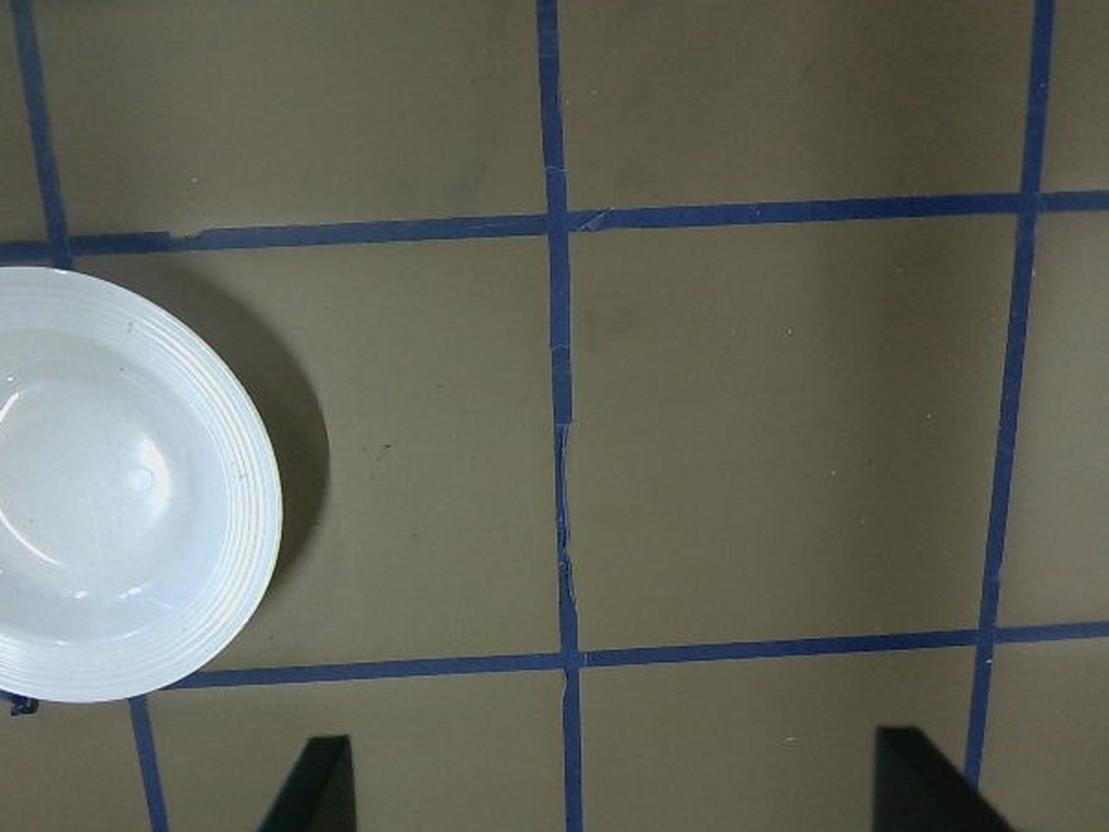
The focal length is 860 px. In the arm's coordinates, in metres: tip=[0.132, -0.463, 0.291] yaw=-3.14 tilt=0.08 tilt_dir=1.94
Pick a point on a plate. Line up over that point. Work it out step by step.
Plate: pixel (118, 507)
Where the gripper would land: (552, 447)
Offset right in the picture ≈ -0.227 m
Offset up in the picture ≈ -0.023 m
Picture right, in the arm's axes = (cos(yaw), sin(yaw)) = (cos(-3.14), sin(-3.14)) = (-1.000, -0.002)
Picture up, in the arm's axes = (-sin(yaw), cos(yaw)) = (0.002, -1.000)
Move = offset right * picture right + offset up * picture up = -0.227 * (-1.000, -0.002) + (-0.023) * (0.002, -1.000) = (0.227, 0.023) m
New position = tip + move = (0.132, -0.463) + (0.227, 0.023) = (0.359, -0.440) m
Distance to move = sqrt(0.227^2 + 0.023^2) = 0.228 m
Lined up already (within 0.02 m)? 0.228 >= 0.02, so no
